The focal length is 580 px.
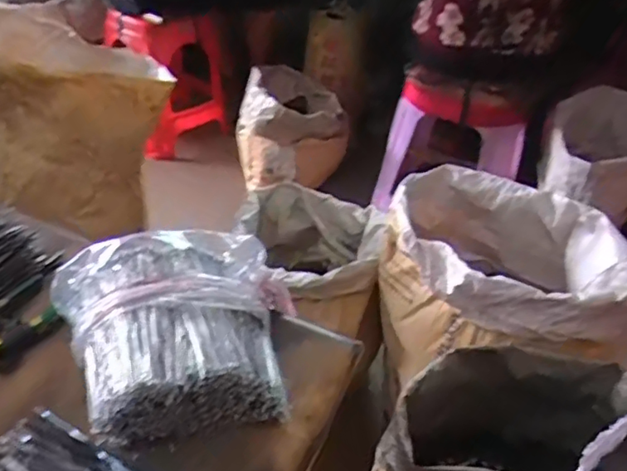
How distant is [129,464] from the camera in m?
0.493

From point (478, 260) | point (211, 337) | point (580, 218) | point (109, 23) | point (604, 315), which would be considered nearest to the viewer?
point (211, 337)

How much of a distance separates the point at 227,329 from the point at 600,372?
0.507 metres

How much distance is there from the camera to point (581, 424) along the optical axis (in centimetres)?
80.3

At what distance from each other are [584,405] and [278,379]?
0.469m

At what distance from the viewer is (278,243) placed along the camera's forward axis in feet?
4.060

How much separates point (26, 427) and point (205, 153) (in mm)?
1647

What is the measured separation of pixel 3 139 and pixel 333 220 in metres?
0.671

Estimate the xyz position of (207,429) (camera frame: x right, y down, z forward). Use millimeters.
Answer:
(-95, 175, 525)

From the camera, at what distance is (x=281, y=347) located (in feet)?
2.056

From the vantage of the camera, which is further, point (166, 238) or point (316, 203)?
point (316, 203)

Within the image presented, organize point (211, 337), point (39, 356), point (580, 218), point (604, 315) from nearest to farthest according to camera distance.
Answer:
point (211, 337) < point (39, 356) < point (604, 315) < point (580, 218)

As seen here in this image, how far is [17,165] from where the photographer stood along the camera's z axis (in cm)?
111.5

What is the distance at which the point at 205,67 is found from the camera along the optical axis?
2.113 metres

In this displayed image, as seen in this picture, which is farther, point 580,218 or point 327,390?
point 580,218

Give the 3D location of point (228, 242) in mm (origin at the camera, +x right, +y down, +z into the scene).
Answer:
(-92, 8, 630)

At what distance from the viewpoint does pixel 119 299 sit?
1.802 ft

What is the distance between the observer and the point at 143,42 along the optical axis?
1929 millimetres

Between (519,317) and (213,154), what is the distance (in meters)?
1.516

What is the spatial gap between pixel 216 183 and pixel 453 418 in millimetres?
1443

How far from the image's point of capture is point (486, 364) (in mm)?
751

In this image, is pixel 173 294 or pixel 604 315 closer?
pixel 173 294

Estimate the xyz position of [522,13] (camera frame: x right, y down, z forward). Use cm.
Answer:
(54.0, -57.5, 151.1)
